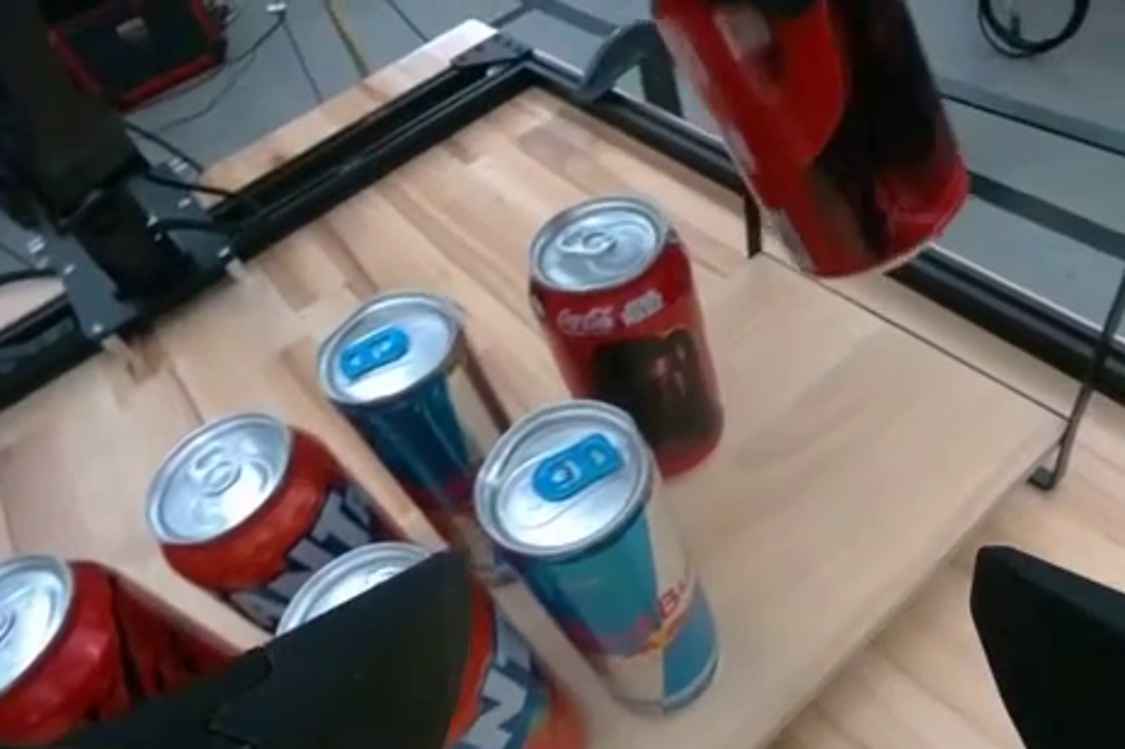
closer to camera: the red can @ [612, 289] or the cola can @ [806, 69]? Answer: the cola can
